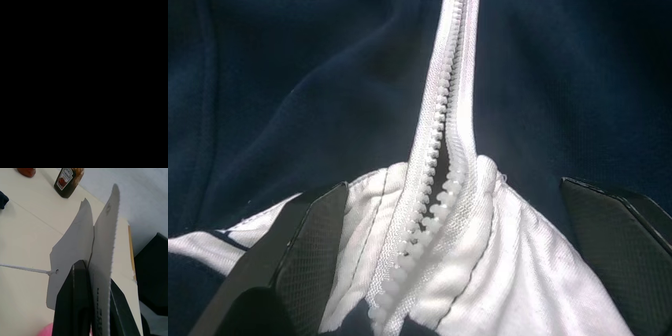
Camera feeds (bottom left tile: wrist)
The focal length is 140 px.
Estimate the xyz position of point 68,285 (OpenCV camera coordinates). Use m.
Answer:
(-0.008, 0.017, 0.069)

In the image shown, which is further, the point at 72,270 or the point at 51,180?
the point at 51,180

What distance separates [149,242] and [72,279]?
2.649 feet

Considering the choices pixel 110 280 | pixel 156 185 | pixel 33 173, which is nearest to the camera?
pixel 110 280

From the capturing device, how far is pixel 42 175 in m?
0.53

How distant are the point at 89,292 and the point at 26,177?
51.3 cm

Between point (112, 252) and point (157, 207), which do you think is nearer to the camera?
point (112, 252)

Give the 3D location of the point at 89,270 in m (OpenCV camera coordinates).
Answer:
(0.003, 0.010, 0.080)

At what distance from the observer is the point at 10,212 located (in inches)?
12.48

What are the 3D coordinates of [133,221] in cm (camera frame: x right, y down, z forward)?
(27.4, -17.0, 78.8)

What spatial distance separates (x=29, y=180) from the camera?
0.46 meters

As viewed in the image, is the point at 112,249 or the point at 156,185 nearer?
the point at 112,249

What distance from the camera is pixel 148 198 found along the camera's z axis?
70.5 centimetres

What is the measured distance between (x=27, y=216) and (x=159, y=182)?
621 millimetres

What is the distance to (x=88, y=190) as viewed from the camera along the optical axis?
2.273ft

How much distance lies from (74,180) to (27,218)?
0.709ft

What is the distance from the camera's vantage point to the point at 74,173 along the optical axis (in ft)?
1.44

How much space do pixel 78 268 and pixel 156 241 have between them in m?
0.81

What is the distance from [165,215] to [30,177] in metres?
0.68

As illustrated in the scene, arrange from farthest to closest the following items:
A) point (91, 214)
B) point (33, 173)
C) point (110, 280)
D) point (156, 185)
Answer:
1. point (156, 185)
2. point (33, 173)
3. point (91, 214)
4. point (110, 280)

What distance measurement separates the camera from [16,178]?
0.42 meters

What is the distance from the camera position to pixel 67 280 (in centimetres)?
7.2

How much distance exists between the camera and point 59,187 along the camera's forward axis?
482mm
